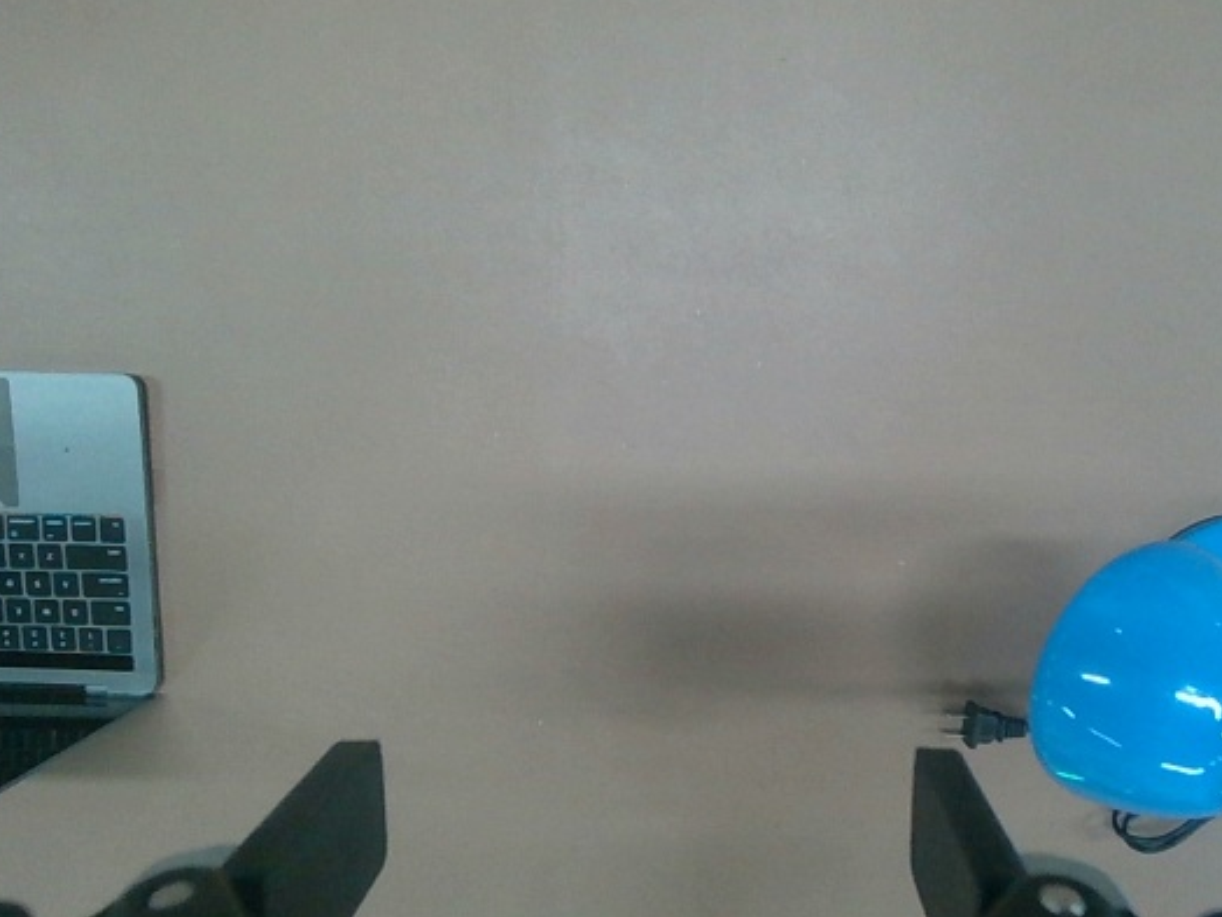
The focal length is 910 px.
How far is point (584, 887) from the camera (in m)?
0.603
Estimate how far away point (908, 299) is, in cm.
55.0
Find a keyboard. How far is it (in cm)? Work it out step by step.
Position in the image: (45, 575)
Edge pixels: (48, 514), (48, 668)
Apparent span = 668 − 514 = 154 px
Real span ≈ 10.3 cm
Depth = focal length × real span ÷ apparent span = 910 × 10.3 ÷ 154 = 60.9 cm
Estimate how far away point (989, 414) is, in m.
0.556
